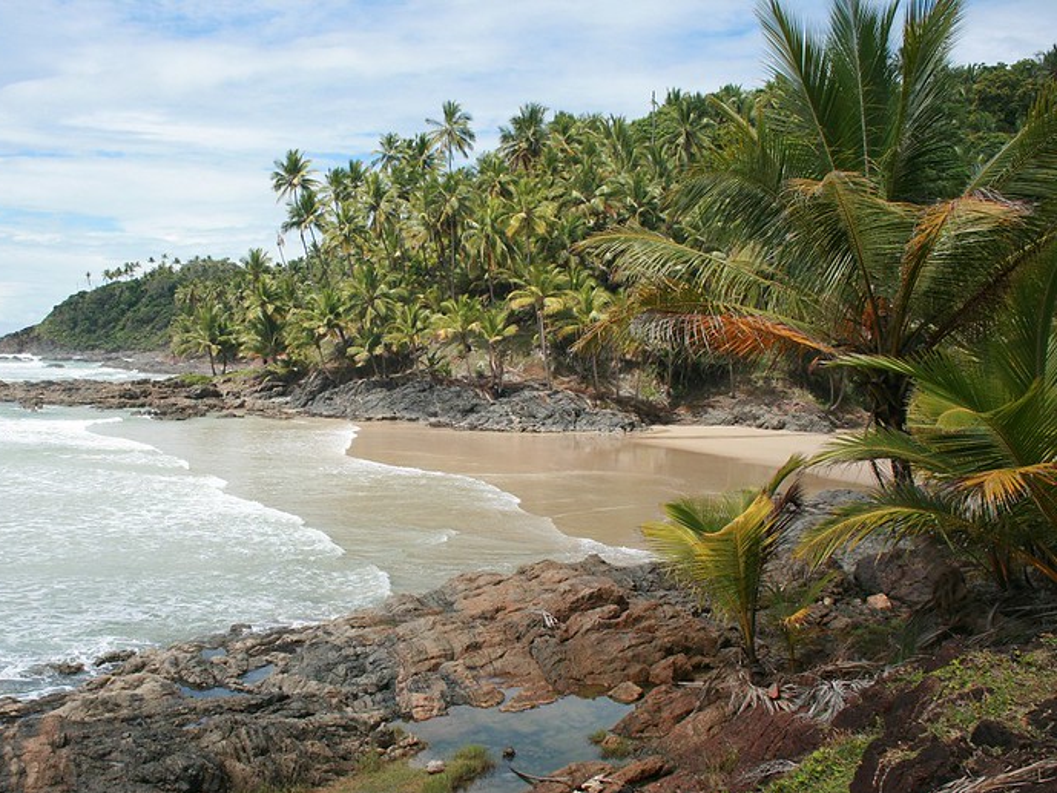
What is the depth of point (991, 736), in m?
4.746
